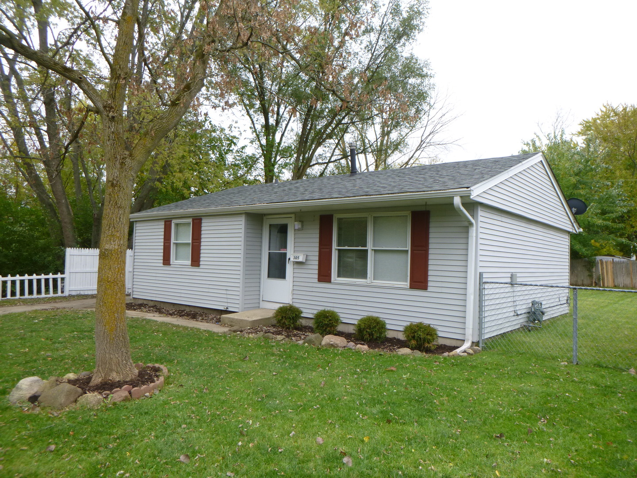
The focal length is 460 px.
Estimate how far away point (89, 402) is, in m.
4.499
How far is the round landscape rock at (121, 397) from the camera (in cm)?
478.1
